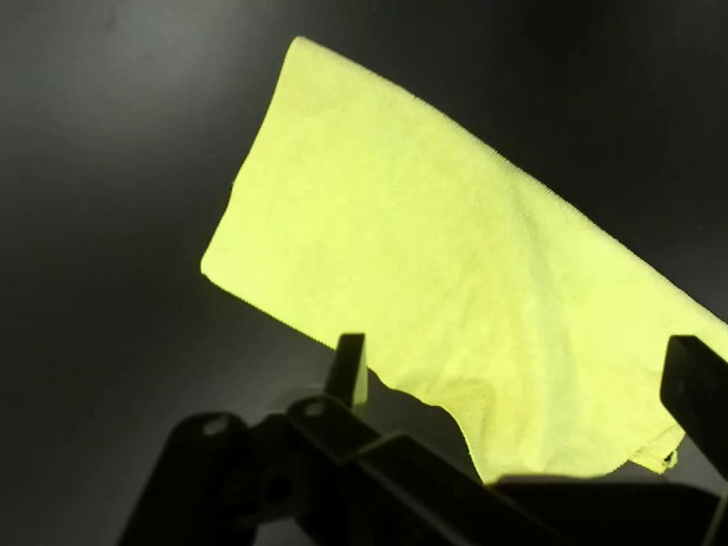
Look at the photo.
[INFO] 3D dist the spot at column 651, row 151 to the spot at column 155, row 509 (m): 0.351
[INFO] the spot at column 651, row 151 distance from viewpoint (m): 0.341
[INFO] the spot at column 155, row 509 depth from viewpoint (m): 0.090
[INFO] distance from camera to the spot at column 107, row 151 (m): 0.436
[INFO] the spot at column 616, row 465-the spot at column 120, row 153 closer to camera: spot at column 616, row 465
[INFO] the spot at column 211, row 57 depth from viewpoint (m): 0.396
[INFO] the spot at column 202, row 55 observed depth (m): 0.398
